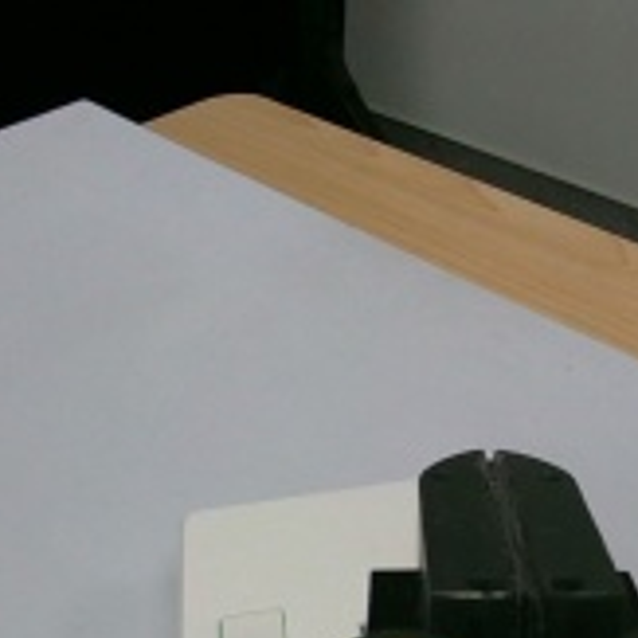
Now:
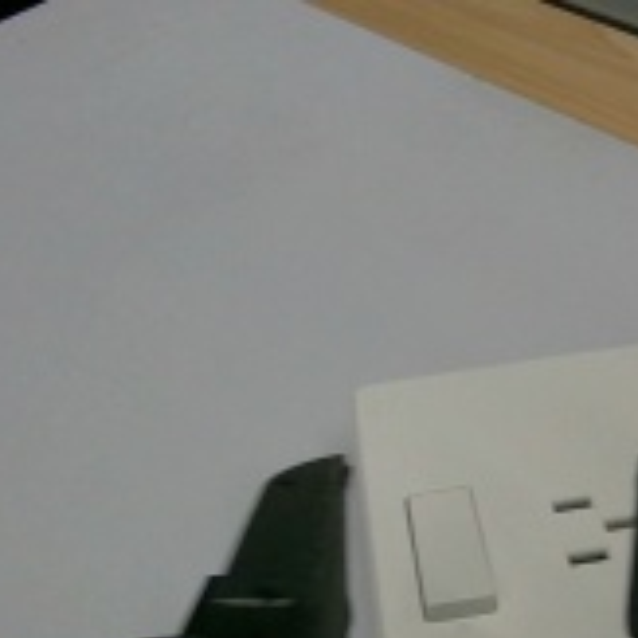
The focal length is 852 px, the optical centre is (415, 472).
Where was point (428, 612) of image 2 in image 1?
out of view
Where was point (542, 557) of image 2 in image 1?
out of view
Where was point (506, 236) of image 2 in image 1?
[361, 371]
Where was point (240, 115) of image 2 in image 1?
[126, 255]
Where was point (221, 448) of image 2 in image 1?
[64, 571]
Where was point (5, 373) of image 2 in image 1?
out of view
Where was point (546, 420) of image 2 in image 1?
[362, 545]
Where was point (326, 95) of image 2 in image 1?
[210, 239]
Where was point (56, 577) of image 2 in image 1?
out of view
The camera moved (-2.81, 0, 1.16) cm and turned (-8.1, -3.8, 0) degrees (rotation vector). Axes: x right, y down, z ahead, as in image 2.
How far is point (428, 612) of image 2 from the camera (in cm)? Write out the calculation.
In image 1: out of view, so can't triangulate
Depth ≈ 16.1 cm
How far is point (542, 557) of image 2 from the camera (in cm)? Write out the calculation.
In image 1: out of view, so can't triangulate
Depth ≈ 16.7 cm
